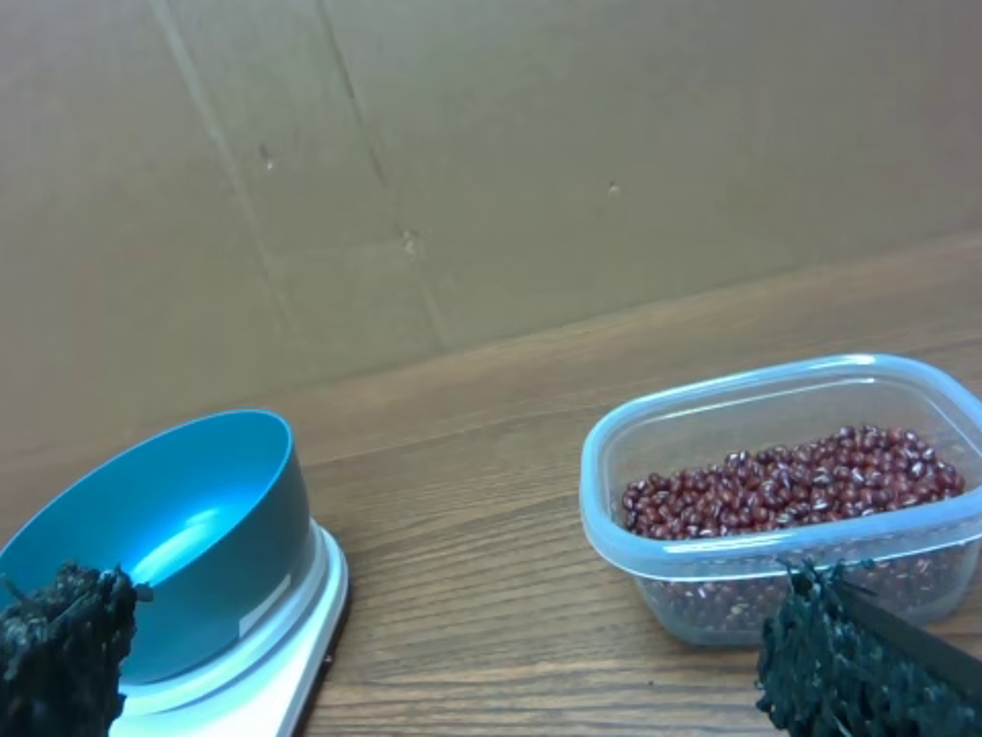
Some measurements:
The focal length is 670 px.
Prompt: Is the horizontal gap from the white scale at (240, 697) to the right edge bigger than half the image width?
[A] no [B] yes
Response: B

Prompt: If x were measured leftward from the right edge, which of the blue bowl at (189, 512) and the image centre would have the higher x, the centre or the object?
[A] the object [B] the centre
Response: A

